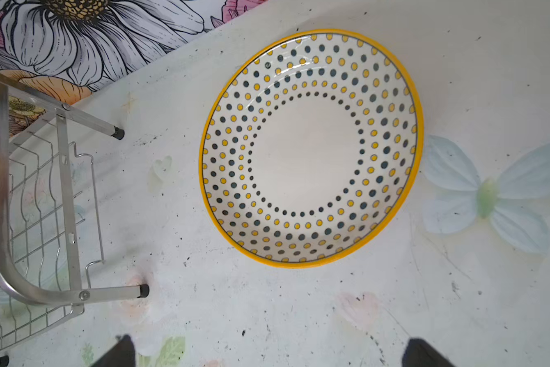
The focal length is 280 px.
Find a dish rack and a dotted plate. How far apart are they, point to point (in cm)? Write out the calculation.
Dish rack: pixel (29, 288), depth ≈ 24.5 cm
Dotted plate: pixel (308, 165), depth ≈ 26.6 cm
Difference across the image ≈ 27.1 cm
Depth difference = 26.6 − 24.5 = 2.1 cm
Distance = √(difference across the image² + depth difference²) = √(27.1² + 2.1²) = 27.2 cm
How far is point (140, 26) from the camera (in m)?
0.389
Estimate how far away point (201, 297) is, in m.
0.319
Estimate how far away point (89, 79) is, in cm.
46.3
